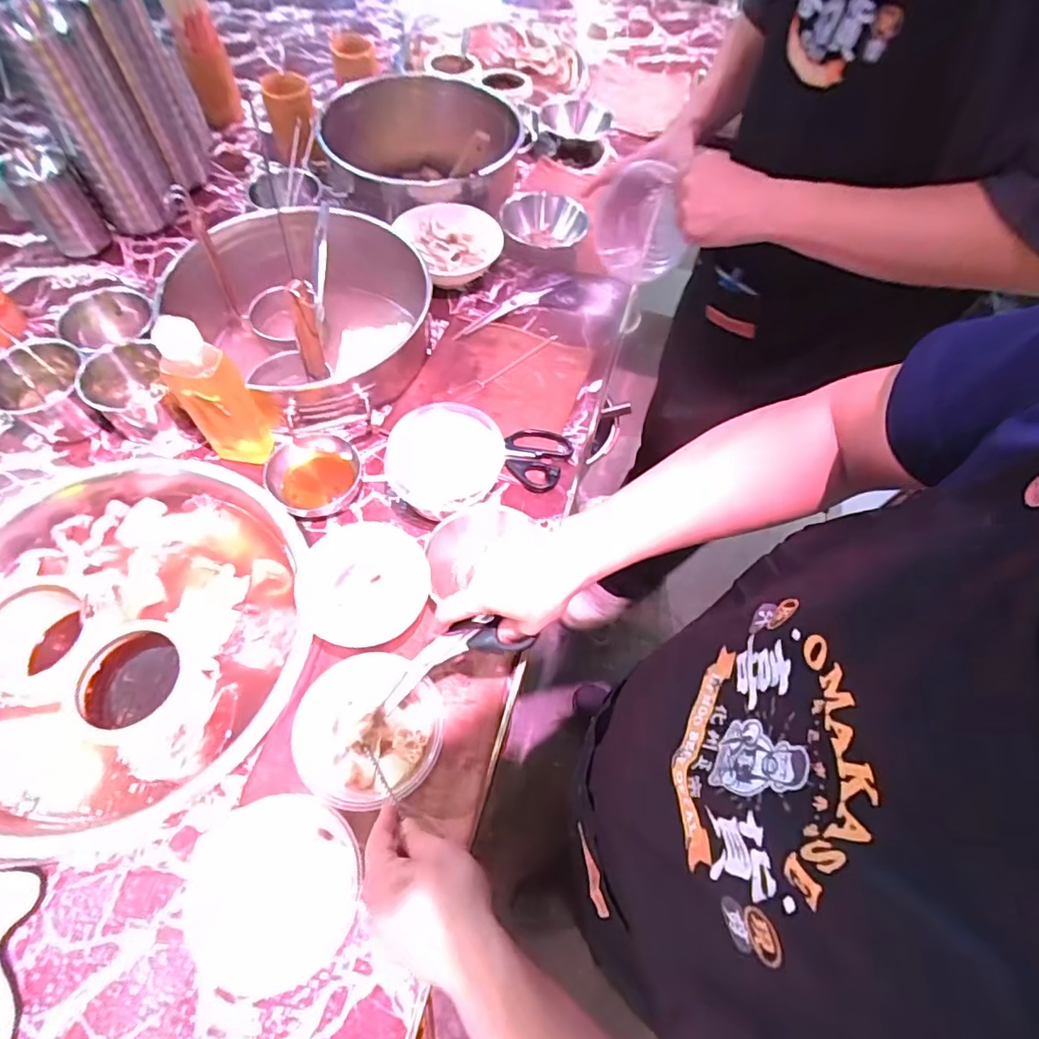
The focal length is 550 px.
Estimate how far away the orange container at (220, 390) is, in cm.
66.2
